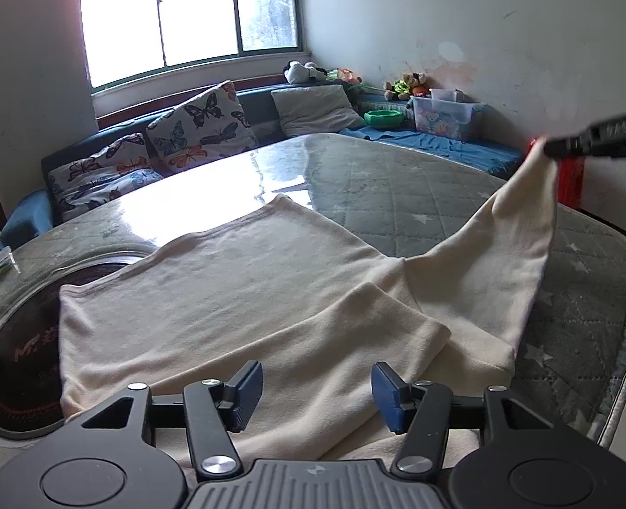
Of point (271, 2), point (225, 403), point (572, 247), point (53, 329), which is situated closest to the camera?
point (225, 403)

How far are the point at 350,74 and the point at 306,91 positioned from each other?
59.1 centimetres

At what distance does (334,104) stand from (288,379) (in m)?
2.392

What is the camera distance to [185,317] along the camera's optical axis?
0.790ft

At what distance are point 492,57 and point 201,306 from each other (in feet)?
7.336

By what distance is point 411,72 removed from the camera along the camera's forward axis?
216.6 centimetres

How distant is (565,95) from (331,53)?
80.72 inches

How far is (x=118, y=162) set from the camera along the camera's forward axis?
62.34 inches

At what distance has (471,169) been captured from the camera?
1.633ft

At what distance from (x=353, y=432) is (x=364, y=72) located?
2.897 meters

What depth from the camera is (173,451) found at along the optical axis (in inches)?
5.61

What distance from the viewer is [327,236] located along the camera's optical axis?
319mm

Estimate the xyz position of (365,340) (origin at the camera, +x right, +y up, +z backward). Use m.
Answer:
(0.032, -0.052, -0.199)

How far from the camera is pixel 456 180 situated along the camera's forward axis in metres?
0.452

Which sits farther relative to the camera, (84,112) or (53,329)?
(84,112)

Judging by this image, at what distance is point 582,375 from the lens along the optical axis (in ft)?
0.519

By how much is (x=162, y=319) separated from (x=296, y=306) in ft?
0.354

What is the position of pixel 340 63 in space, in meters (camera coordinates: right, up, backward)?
(0.238, 1.726, -2.675)

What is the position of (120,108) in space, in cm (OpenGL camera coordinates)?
(-148.3, 116.8, -212.0)

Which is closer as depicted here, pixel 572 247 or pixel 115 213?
pixel 572 247

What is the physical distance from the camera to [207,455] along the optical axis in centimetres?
6.1

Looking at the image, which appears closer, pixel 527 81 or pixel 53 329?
pixel 53 329

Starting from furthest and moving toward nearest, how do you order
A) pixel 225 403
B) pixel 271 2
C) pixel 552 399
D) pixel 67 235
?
pixel 271 2 > pixel 67 235 > pixel 552 399 > pixel 225 403
